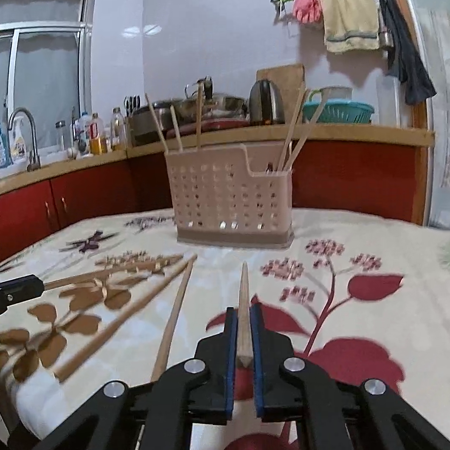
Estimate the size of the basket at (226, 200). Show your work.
True size: about 14.5 cm
Edge pixels: (227, 144), (233, 246)
Size in pixels = sqrt((233 - 227)^2 + (246 - 144)^2) = 102 px
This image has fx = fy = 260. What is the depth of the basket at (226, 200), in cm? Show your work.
Depth = focal length * true size / size in pixels = 260 * 14.5 / 102 = 37.0 cm
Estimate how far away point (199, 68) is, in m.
1.268
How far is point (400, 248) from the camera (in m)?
0.331
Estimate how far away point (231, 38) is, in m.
1.095
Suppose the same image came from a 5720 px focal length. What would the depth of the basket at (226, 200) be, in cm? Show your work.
Depth = focal length * true size / size in pixels = 5720 * 14.5 / 102 = 813.1 cm
